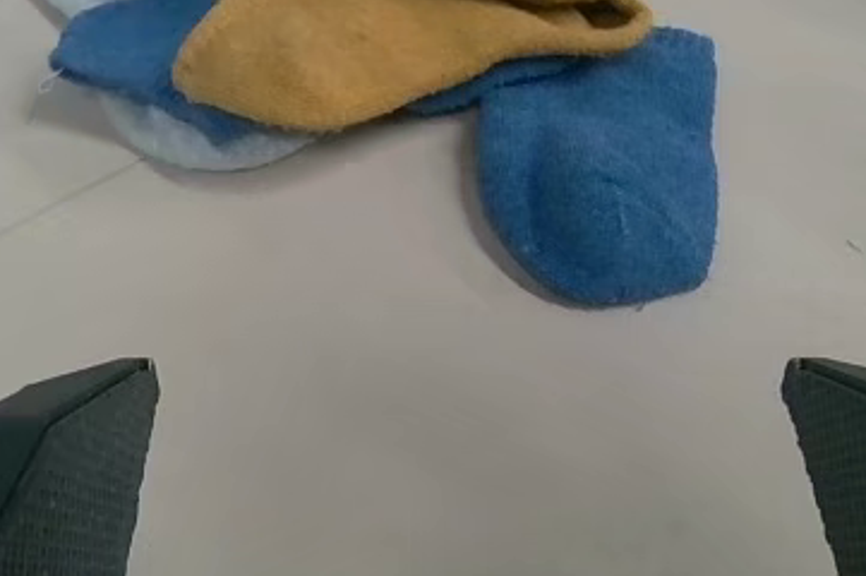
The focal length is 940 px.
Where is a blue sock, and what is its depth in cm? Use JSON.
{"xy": [593, 154], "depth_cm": 26.5}
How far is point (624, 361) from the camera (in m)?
0.23
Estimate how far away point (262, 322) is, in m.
0.24
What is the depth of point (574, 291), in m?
0.25
